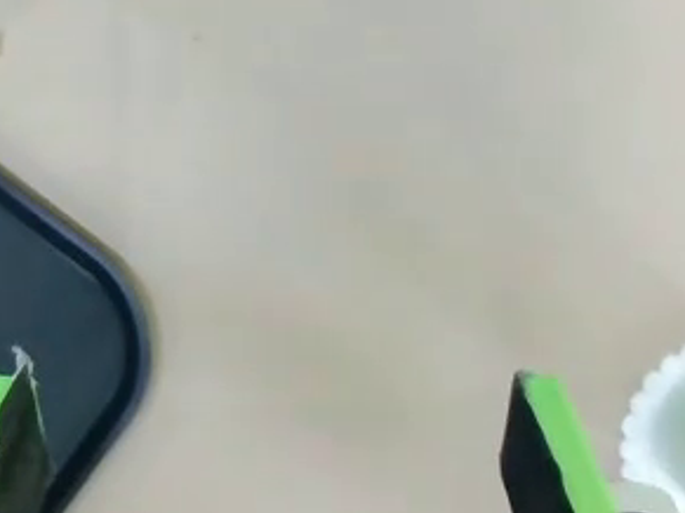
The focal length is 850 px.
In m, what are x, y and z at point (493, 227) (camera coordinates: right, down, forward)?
(0.070, -0.013, 0.393)

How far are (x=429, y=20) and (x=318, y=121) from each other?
71mm

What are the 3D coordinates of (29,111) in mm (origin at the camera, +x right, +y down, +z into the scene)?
(-149, -68, 384)

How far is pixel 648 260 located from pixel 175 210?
0.23 meters

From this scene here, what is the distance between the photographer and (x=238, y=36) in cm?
38.5

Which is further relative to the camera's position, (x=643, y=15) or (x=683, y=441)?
(x=643, y=15)

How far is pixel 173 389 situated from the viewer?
39.4 centimetres

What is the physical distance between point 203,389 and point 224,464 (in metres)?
0.04

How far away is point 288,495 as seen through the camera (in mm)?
399

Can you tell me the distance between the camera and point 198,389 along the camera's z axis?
1.294 feet

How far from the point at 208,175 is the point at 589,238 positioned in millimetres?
181

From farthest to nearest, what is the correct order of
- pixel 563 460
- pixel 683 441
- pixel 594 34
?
pixel 594 34 → pixel 683 441 → pixel 563 460

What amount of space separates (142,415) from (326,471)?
9.1 cm

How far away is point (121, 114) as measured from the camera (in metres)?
0.39

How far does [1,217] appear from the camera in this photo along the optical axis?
1.261 feet

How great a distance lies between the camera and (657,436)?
39.5 cm

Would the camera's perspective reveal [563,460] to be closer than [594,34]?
Yes

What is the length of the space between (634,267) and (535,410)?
292 millimetres

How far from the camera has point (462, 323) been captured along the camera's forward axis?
0.40 m

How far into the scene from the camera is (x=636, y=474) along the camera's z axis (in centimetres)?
40.1

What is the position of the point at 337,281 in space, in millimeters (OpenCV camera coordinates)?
(-2, 12, 393)

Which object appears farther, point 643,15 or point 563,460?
point 643,15

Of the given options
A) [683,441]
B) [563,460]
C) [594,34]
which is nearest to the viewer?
[563,460]
